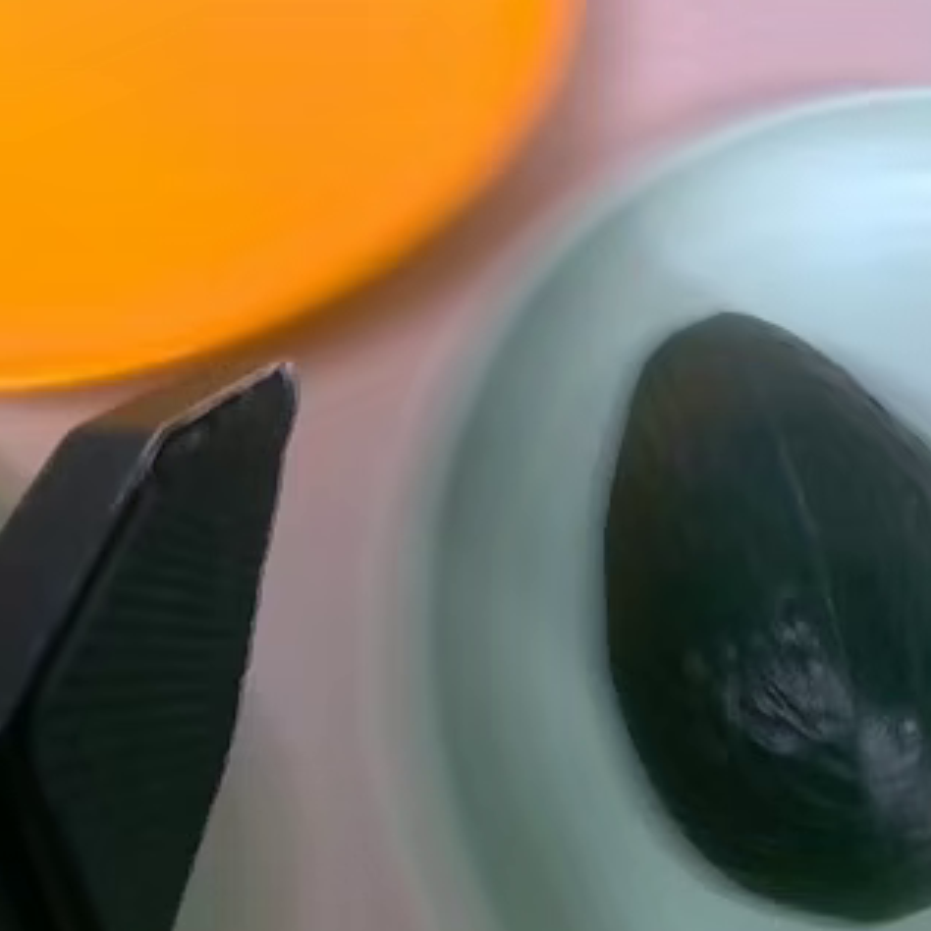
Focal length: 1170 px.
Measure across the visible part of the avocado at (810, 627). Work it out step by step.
True size ≈ 8.4 cm
Endpoints: (701, 320), (912, 911)
Apparent size = √((912 - 701)² + (911 - 320)²) = 628 px
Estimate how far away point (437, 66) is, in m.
0.240
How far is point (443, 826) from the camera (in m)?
0.144
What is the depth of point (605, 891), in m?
0.142
